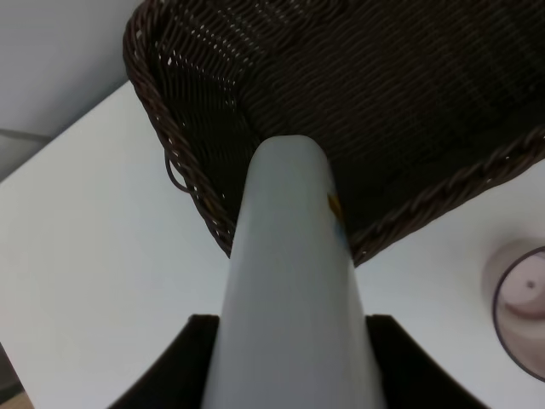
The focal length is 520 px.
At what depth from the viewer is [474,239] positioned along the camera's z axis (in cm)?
35.9

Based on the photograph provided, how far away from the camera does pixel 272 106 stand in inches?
15.06

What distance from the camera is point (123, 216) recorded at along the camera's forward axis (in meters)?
0.432

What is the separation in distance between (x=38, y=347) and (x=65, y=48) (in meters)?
0.254

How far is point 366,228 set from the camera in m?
0.282

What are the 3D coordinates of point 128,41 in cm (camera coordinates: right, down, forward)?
(-8.7, -9.8, 31.8)

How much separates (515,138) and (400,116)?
0.099m

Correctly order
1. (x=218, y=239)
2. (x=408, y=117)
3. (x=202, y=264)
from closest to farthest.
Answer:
(x=218, y=239)
(x=408, y=117)
(x=202, y=264)

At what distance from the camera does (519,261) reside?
0.351 m

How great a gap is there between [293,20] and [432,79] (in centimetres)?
10.4

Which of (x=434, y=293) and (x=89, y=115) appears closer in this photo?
(x=434, y=293)

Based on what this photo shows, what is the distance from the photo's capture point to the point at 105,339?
0.437 metres

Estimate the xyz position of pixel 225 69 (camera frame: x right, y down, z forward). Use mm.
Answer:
(-32, -94, 366)

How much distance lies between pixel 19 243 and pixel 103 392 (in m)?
0.149

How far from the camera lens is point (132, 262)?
0.430 m

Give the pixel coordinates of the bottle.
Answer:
[295, 273]

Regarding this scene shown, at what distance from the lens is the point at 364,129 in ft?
1.211

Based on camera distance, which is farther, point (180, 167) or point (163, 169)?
point (163, 169)
